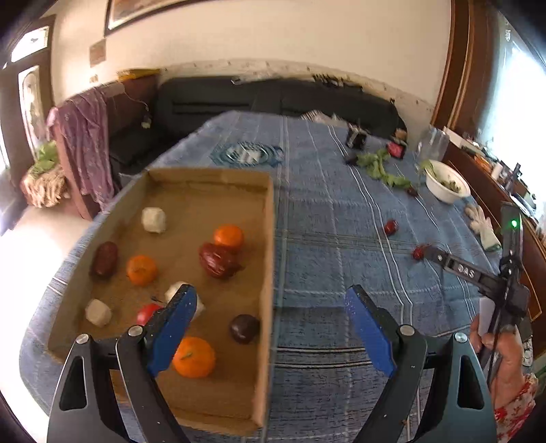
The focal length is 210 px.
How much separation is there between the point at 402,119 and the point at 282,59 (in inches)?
39.67

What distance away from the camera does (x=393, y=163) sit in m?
0.497

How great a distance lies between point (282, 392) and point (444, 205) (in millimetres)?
516

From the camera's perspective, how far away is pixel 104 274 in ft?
0.566

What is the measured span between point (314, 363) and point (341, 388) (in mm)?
36

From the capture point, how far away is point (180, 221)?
25.9 centimetres

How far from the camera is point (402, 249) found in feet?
0.883

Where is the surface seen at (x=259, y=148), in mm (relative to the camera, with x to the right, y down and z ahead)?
(-27, -180, 447)

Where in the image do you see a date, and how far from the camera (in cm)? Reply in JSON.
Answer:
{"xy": [418, 253], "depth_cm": 25.2}

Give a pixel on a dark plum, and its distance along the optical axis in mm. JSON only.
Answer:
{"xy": [244, 328], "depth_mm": 159}

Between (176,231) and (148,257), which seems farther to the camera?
(176,231)

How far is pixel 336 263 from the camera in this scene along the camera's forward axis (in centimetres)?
24.3

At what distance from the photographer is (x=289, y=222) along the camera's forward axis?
11.23 inches

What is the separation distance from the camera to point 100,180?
3.248 ft

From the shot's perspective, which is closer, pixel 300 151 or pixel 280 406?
pixel 280 406

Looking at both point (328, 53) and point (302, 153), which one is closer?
point (302, 153)

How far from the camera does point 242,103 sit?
118.8cm

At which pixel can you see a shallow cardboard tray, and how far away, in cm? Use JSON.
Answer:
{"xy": [270, 259], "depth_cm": 19.7}

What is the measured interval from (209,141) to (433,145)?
24.70 inches

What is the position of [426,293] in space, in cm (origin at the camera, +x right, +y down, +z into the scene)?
(20.6, 8.7, 21.3)
